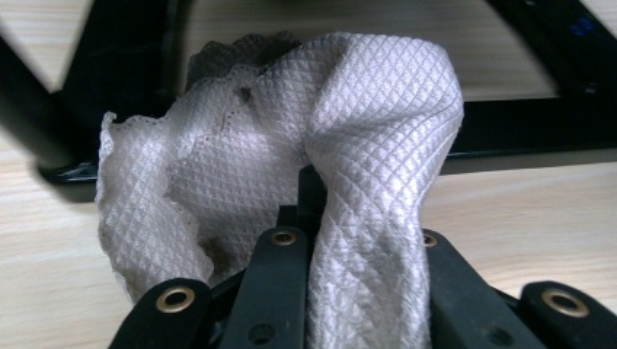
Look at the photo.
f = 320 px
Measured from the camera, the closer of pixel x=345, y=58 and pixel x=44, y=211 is pixel x=345, y=58.
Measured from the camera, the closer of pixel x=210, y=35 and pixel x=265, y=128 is pixel x=265, y=128.
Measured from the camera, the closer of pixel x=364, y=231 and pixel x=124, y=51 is pixel x=364, y=231.
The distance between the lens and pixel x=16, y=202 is 11 cm.
